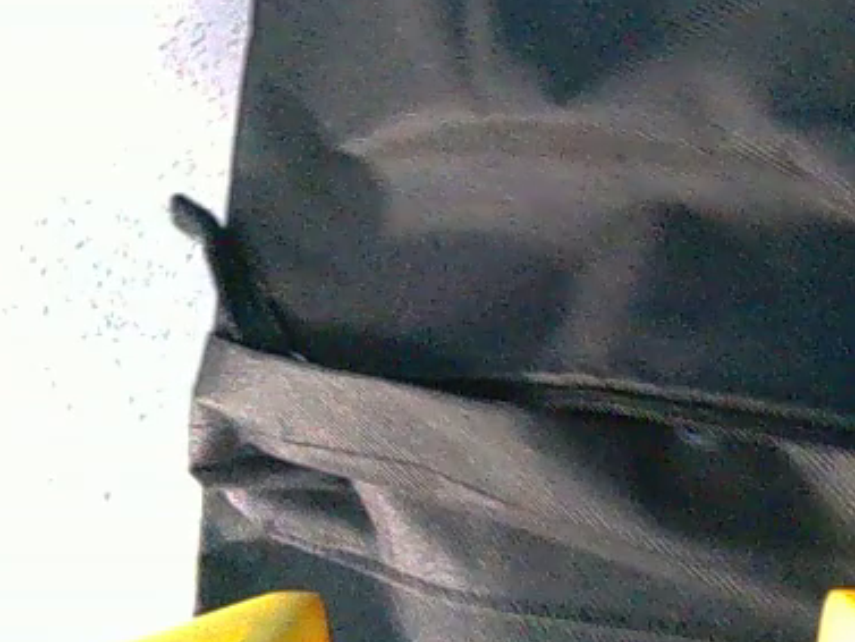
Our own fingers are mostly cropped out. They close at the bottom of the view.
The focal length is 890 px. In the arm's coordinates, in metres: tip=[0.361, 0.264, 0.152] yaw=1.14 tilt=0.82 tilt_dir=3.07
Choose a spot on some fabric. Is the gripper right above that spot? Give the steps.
Fabric: pixel (754, 153)
Where the gripper would land: (723, 612)
Gap right in the image: about 0.016 m
Gap up in the image: about 0.076 m
Image right, in the arm's axes = (cos(yaw), sin(yaw)) = (cos(1.14), sin(1.14)) = (0.418, 0.909)
Image up, in the arm's axes = (-sin(yaw), cos(yaw)) = (-0.909, 0.418)
Move = gap right * image right + gap up * image up = 0.016 * (0.418, 0.909) + 0.076 * (-0.909, 0.418) = (-0.062, 0.046) m
Goal = tip + move = (0.361, 0.264) + (-0.062, 0.046) = (0.299, 0.310) m
Length of the move = sqrt((-0.062)^2 + 0.046^2) = 0.077 m
Lined up (within 0.02 m)? 0.077 >= 0.02, so no
